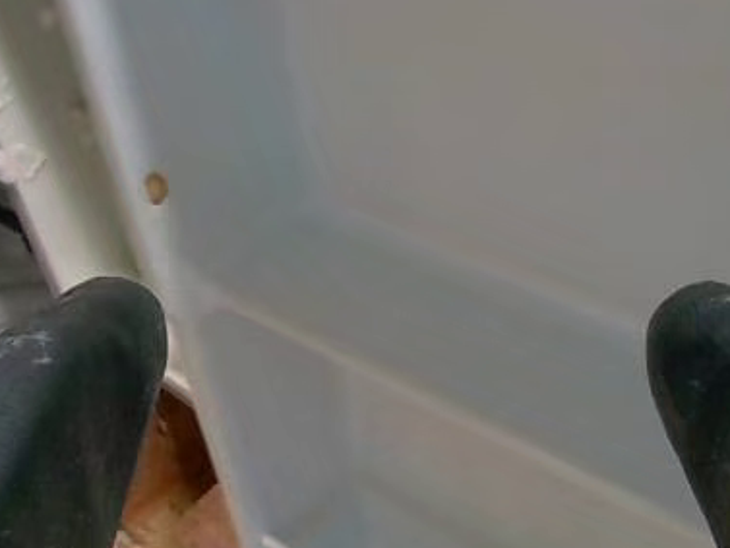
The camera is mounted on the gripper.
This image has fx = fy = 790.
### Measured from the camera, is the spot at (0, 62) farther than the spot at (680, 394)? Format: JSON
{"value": true}

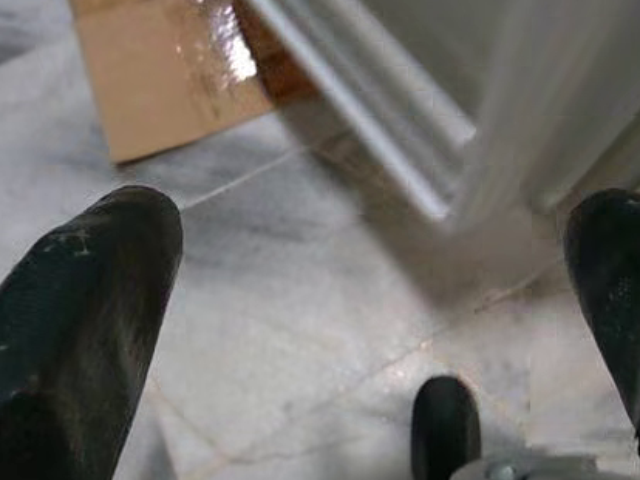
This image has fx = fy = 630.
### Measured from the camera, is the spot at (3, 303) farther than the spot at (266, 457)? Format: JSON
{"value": false}

